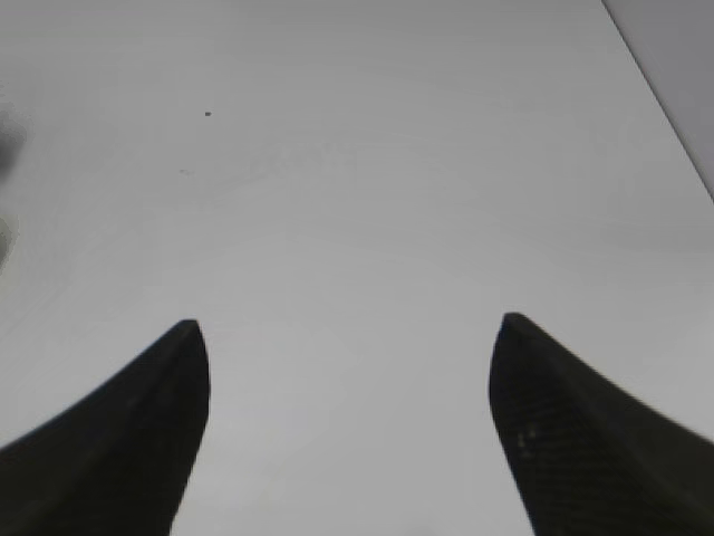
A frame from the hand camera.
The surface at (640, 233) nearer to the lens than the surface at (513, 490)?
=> No.
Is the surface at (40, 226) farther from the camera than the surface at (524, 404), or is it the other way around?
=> The surface at (40, 226).
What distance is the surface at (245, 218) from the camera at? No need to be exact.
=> 40 cm.
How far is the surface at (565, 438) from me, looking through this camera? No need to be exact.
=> 9 cm.
